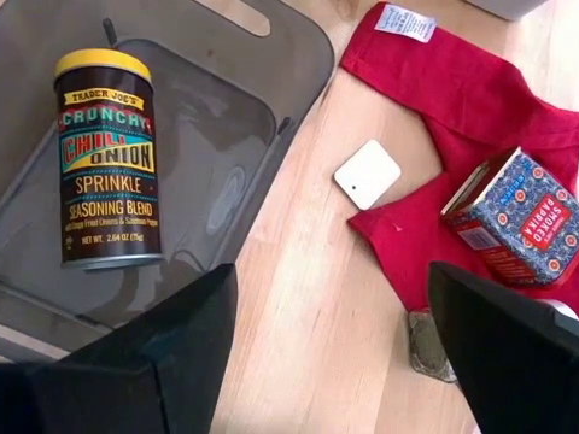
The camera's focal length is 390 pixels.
Is the horizontal gap from the printed label at pixel (105, 157) to the right edge bigger than half the image width?
[A] no
[B] yes
Answer: [B]
From the camera's view, does putting your hand on the left side of the printed label at pixel (105, 157) and pushing move the printed label at pixel (105, 157) toward the flat white square tag at pixel (367, 172)?
[A] yes
[B] no
Answer: [A]
Suppose a robot must pull the crumpled red cloth at pixel (486, 109), not push it, so it lines up with the image centre. Which side of the crumpled red cloth at pixel (486, 109) should the gripper hold, right or left?
[A] left
[B] right
Answer: [A]
Is the part of the crumpled red cloth at pixel (486, 109) lost if only the right half of the frame is kept?
[A] no
[B] yes
Answer: [A]
